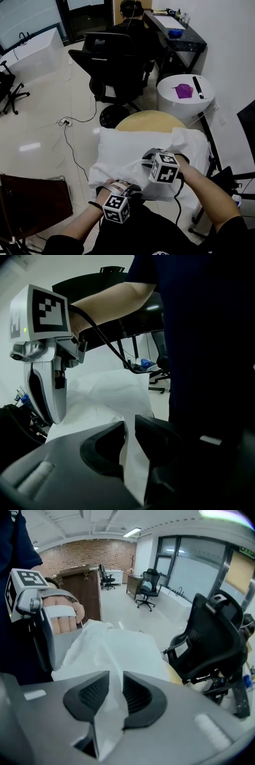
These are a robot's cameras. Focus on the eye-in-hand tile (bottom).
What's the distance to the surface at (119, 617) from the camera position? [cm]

Looks like 179 cm.

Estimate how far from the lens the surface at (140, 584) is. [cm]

Close to 204 cm.

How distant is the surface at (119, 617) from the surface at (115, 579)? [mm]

Roughly 2797 mm in a straight line.

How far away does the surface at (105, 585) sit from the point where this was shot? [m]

That's 3.07 m.

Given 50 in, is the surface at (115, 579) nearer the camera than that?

no

